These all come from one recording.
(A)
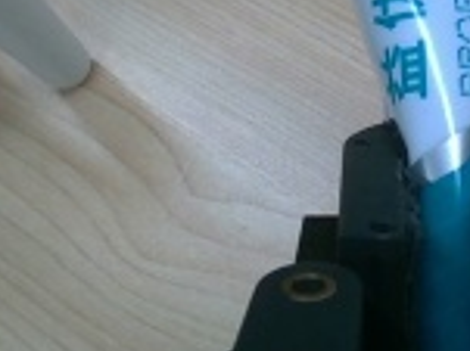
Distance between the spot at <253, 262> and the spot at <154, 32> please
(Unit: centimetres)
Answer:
9.1
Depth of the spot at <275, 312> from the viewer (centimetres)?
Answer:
6.9
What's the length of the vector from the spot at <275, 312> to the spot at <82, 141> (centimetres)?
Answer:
18.4
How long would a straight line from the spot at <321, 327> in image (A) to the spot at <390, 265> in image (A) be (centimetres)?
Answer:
1.4
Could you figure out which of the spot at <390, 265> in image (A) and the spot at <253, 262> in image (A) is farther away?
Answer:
spot at <253, 262> in image (A)
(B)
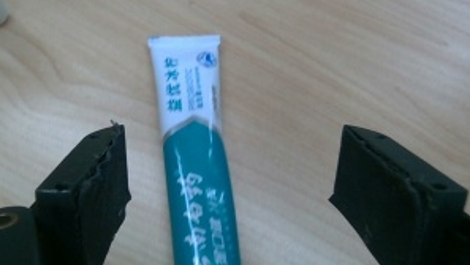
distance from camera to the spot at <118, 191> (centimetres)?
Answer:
8.7
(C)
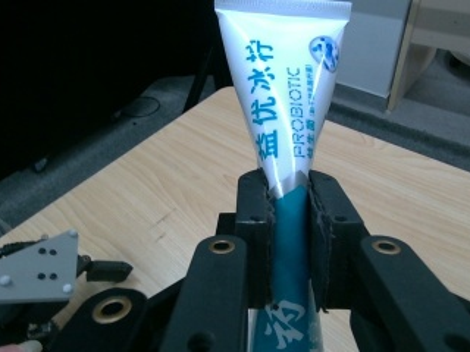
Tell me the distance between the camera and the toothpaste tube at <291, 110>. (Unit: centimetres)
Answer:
9.1
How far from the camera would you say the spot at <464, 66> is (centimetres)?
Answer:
162.1
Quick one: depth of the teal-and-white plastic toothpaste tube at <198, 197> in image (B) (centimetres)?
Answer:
16.6
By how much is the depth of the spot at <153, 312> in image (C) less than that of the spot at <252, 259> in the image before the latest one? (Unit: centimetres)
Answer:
12.0
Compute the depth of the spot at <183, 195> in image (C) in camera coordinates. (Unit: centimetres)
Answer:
42.8
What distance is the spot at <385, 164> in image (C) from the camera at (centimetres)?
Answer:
41.2
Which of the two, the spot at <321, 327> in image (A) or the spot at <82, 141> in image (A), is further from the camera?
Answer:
spot at <82, 141> in image (A)
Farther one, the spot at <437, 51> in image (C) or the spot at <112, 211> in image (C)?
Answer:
spot at <437, 51> in image (C)
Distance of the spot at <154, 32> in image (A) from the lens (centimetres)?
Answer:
24.9
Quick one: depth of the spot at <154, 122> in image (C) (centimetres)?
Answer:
168.0
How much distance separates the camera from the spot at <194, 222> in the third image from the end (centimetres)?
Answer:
22.4
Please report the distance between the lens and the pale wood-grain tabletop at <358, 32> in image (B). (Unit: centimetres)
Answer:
25.5
